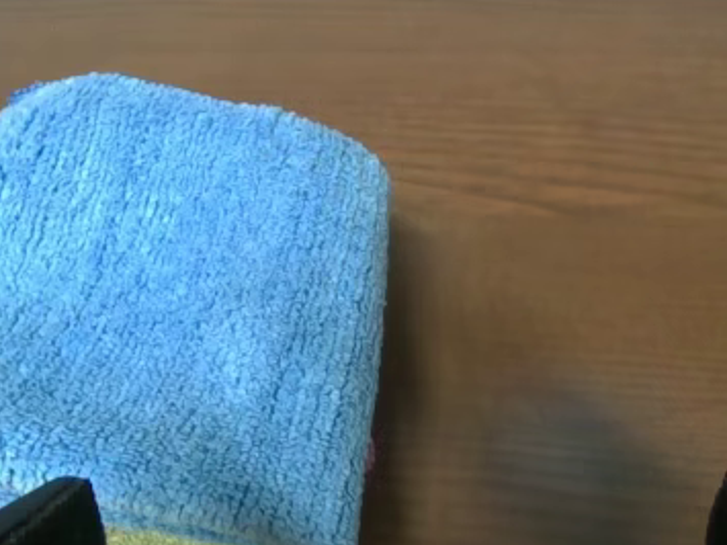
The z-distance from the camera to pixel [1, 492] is 0.15 metres.
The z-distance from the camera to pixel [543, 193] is 0.31 metres.
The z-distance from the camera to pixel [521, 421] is 0.24 metres.
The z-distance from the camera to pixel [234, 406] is 0.16 metres.
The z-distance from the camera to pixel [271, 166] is 0.20 metres.
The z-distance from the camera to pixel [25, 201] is 0.18 metres.
